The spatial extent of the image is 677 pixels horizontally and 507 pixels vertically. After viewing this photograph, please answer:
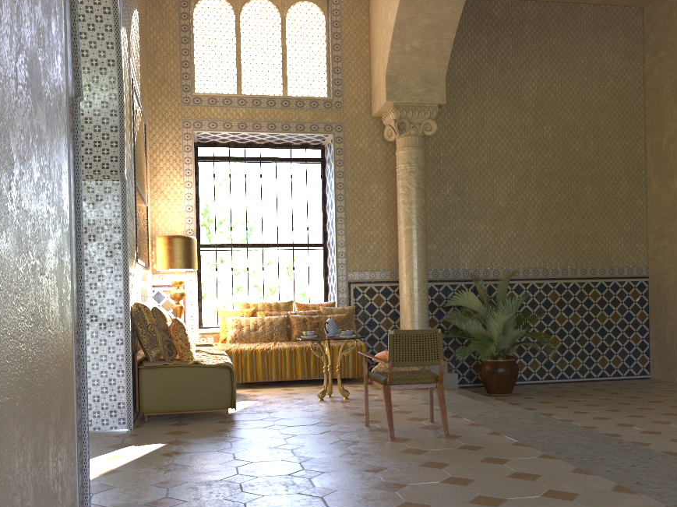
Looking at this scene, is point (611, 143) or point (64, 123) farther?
point (611, 143)

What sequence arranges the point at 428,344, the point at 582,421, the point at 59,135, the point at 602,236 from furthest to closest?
the point at 602,236 > the point at 582,421 > the point at 428,344 > the point at 59,135

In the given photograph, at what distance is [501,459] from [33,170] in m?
4.81

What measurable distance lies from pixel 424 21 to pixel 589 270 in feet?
21.4

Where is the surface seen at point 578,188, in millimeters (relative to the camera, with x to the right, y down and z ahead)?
(5282, -1411, 15403)

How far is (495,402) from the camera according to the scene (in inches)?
444

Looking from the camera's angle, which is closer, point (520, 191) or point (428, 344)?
point (428, 344)

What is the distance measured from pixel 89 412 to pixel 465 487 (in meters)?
4.99

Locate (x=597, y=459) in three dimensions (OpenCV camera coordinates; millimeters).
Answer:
(2446, 1937, 6397)

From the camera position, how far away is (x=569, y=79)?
15.5 meters

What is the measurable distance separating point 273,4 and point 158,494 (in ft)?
37.9

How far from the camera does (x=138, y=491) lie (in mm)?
5565

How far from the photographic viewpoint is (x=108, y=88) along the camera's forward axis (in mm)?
8639

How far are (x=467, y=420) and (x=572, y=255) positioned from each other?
787cm

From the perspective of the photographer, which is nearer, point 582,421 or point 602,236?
point 582,421

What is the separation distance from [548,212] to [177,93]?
26.9 feet

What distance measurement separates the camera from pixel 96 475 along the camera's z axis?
6144 millimetres

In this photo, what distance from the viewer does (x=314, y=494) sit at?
5.37 m

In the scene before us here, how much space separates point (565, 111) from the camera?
1547 cm

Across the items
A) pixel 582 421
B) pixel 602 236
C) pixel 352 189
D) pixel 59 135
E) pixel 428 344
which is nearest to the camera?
pixel 59 135

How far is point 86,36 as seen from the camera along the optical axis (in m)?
8.44

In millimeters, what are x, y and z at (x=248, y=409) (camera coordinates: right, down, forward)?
(-1304, 2266, 9887)

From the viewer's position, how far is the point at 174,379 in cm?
893
